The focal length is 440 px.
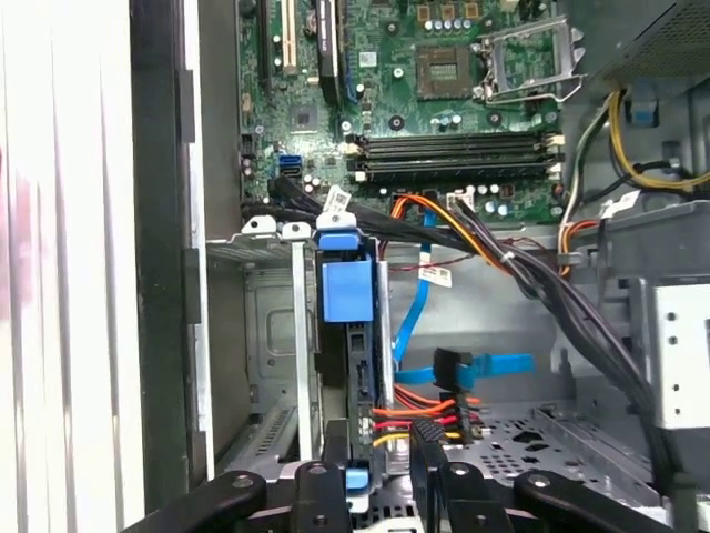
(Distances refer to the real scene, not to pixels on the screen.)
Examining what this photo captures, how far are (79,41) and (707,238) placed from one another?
461mm

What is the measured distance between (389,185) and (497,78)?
0.380ft

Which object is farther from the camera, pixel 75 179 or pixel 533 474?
pixel 75 179

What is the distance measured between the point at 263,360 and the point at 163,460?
0.171m

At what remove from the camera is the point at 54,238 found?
14.13 inches

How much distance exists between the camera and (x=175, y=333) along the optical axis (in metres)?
0.178

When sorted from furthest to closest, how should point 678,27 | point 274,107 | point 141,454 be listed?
point 274,107 > point 678,27 > point 141,454

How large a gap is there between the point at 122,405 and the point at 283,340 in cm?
14.3

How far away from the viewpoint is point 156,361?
0.177 m

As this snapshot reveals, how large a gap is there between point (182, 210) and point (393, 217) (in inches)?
5.03

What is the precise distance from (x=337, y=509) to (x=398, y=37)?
1.124 ft

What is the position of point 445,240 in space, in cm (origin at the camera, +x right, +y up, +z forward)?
(6.0, 2.0, 28.3)

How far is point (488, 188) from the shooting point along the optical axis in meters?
0.334

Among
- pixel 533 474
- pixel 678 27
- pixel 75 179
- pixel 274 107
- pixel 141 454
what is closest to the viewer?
pixel 533 474

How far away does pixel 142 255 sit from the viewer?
0.178 meters

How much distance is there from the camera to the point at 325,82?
0.926ft

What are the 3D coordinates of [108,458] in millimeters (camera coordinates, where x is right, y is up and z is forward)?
(-198, -151, 353)

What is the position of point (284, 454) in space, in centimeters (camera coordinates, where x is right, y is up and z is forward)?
(-3.7, -9.9, 23.7)

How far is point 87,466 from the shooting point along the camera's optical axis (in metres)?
0.353

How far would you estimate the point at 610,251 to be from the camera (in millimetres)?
272

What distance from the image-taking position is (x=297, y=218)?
0.924ft

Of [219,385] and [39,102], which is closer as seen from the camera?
[219,385]
